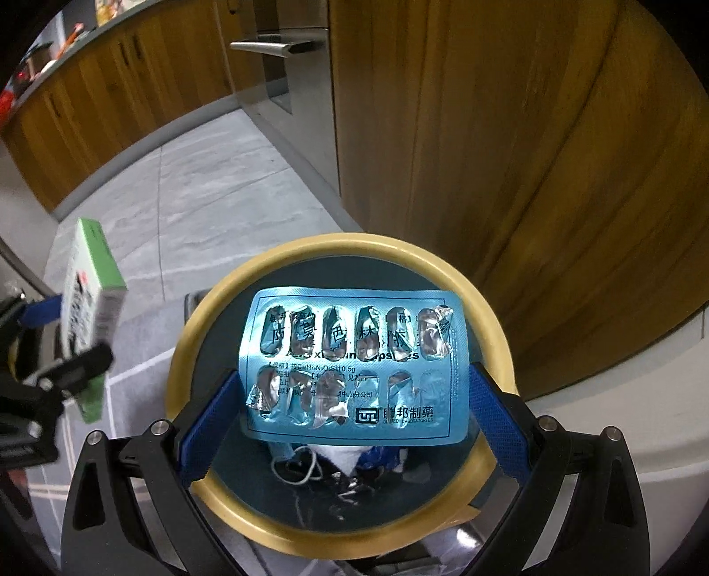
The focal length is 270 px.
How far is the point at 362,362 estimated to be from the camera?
106 mm

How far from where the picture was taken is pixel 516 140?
0.140m

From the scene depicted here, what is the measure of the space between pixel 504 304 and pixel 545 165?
14.0 cm

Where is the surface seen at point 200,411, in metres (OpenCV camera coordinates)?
(-0.053, 0.040, 0.076)

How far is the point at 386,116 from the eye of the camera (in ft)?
0.808

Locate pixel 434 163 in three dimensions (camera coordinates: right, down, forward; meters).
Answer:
(0.075, -0.121, 0.228)

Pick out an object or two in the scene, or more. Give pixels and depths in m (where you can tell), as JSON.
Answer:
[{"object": "empty blister pack", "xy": [352, 368], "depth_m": 0.105}, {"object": "yellow-rimmed trash bin", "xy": [310, 539]}]

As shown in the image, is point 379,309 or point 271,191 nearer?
point 379,309

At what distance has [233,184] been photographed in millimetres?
713

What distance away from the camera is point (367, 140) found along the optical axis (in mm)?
307

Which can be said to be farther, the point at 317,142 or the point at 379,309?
the point at 317,142

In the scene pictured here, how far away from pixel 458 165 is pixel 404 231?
0.144m

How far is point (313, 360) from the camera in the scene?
0.350ft

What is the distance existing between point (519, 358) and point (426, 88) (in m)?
0.271

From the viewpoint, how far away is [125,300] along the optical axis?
0.524m

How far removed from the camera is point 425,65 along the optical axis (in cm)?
16.1

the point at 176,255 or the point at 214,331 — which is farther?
the point at 176,255

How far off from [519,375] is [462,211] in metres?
0.184
